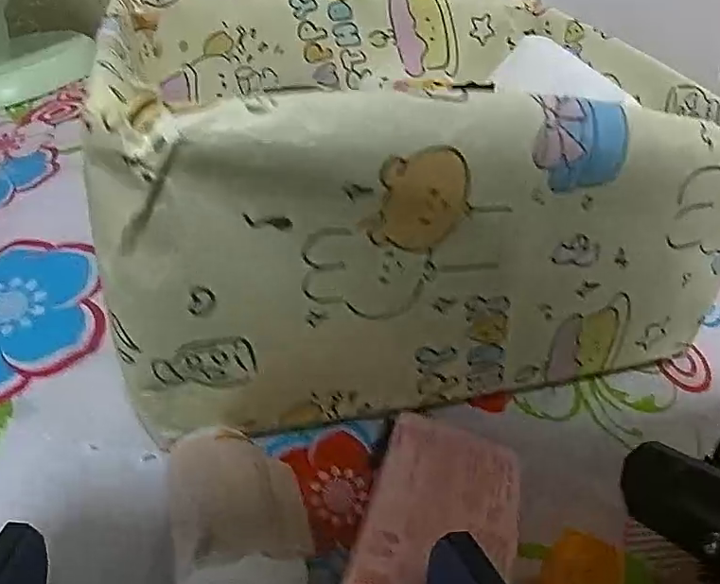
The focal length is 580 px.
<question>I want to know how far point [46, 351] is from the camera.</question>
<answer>Around 17.8cm.</answer>
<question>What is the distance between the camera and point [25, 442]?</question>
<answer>Around 14.8cm.</answer>
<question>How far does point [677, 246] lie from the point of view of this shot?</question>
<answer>Around 15.4cm.</answer>
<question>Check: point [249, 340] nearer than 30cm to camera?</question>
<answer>Yes.</answer>
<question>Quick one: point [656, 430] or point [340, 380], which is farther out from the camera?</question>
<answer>Point [656, 430].</answer>
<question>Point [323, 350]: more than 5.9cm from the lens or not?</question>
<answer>Yes.</answer>
